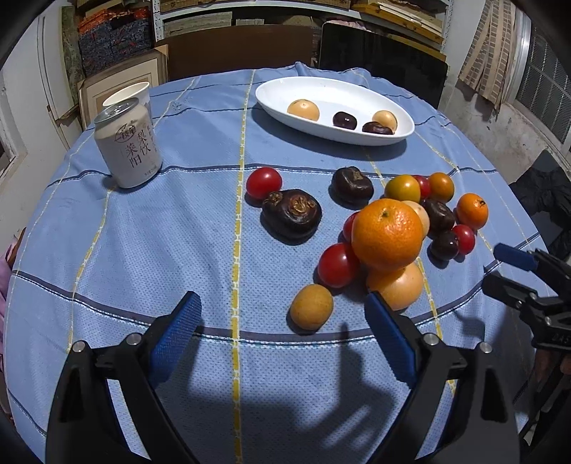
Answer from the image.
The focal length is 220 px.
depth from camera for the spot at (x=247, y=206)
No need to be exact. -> ~0.19m.
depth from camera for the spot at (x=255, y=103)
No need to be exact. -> ~0.33m.
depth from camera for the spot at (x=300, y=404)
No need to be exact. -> ~0.11m.
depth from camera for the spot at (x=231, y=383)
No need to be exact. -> ~0.11m.
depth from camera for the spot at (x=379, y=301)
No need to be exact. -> ~0.10m.
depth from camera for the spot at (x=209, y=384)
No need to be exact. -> ~0.11m.
